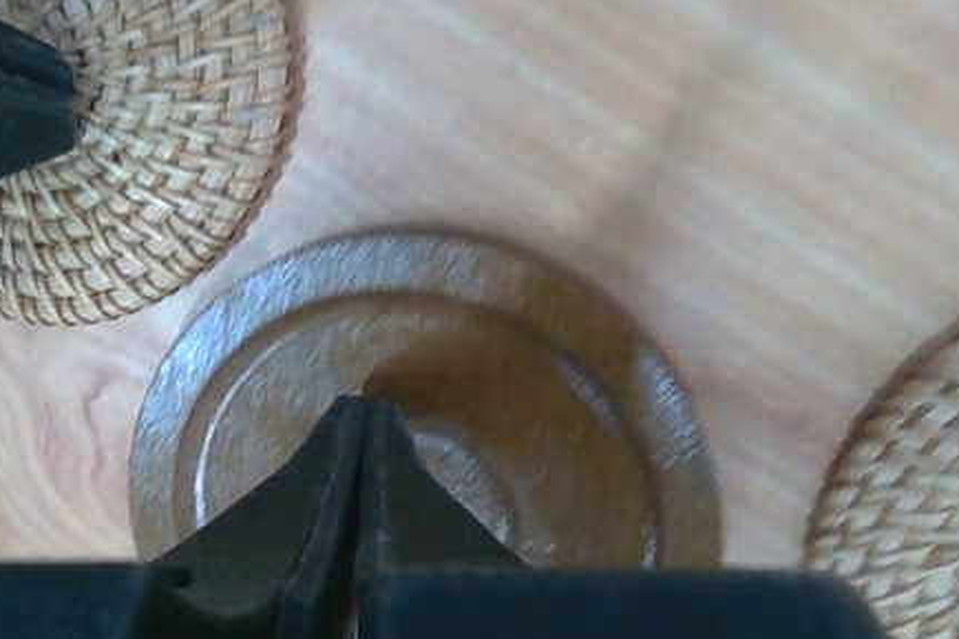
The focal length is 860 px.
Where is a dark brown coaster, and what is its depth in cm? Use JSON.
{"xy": [586, 425], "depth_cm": 14.7}
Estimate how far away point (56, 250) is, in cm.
16.7
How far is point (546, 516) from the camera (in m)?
0.15
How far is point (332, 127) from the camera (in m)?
0.15
